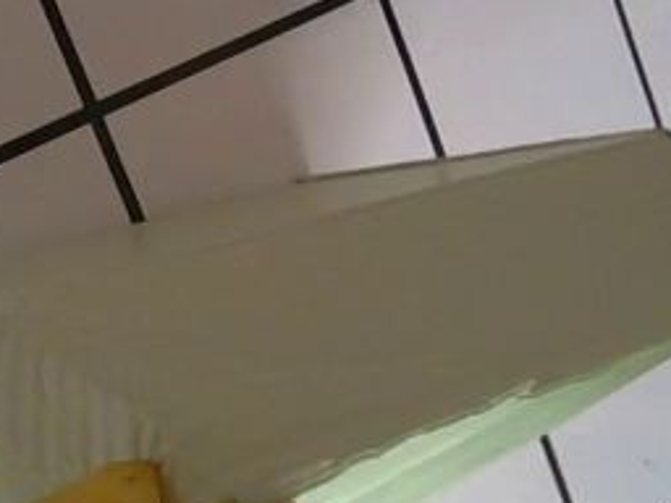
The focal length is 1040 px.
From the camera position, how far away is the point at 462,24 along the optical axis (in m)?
0.319

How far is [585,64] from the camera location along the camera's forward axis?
35.5 centimetres

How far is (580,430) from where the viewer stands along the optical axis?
1.151 feet

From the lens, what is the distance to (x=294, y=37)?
27.9cm

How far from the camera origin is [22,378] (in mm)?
107

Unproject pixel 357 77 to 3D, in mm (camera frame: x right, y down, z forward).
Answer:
(6, -49, 293)

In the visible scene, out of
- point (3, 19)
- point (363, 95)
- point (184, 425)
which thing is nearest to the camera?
point (184, 425)

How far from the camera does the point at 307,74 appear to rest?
0.923ft

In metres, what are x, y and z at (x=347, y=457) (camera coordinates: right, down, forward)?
(0.001, 0.018, 0.094)

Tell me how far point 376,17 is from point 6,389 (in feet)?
0.687

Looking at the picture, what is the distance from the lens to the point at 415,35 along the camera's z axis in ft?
1.007

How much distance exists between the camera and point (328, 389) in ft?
0.334

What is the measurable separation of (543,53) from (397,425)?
0.261 meters

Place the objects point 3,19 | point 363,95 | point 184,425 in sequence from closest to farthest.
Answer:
point 184,425 < point 3,19 < point 363,95

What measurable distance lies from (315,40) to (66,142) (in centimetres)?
8.1

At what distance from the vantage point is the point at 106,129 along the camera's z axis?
24.2 centimetres

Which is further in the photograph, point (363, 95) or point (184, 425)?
point (363, 95)

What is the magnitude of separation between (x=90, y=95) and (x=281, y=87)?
0.057m

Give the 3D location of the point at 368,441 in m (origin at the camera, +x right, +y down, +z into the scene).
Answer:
(0.003, 0.017, 0.097)

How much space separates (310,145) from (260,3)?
0.132 feet

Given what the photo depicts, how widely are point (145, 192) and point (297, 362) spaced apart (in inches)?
6.02
